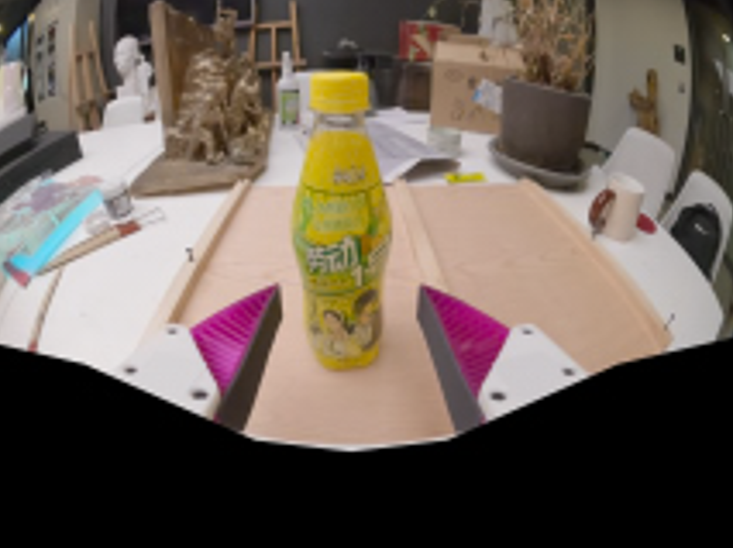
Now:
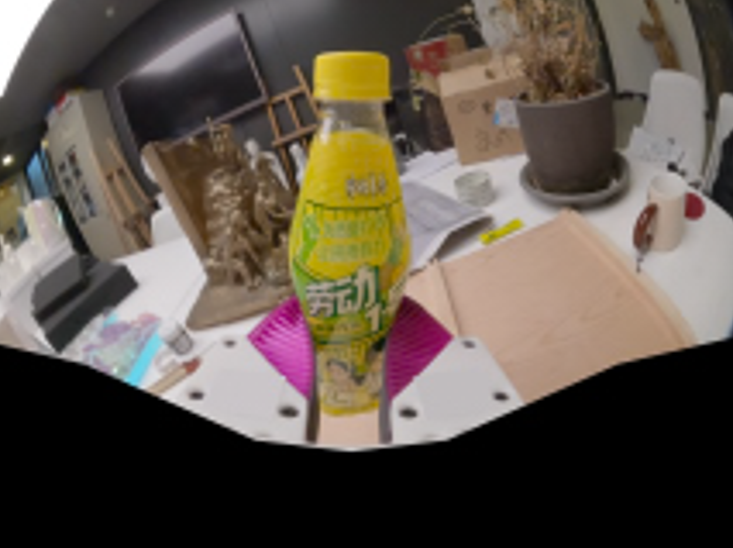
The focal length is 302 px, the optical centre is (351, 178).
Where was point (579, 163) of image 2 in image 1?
[548, 144]
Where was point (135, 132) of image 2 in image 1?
[117, 22]
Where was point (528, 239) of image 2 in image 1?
[489, 191]
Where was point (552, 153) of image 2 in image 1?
[527, 127]
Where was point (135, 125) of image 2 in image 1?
[120, 15]
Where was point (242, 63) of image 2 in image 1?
out of view
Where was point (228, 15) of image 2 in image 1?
out of view
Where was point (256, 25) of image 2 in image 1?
out of view
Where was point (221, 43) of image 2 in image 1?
out of view
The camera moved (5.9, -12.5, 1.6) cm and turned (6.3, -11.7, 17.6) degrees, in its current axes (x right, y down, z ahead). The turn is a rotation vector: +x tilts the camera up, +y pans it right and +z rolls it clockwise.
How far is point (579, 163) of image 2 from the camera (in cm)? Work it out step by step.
Match in image 1: (548, 144)
Lens distortion: too large to triangulate
Depth ≈ 42.3 cm
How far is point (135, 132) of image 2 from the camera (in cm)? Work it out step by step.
Match in image 1: (117, 22)
Lens distortion: too large to triangulate
Depth ≈ 239.9 cm
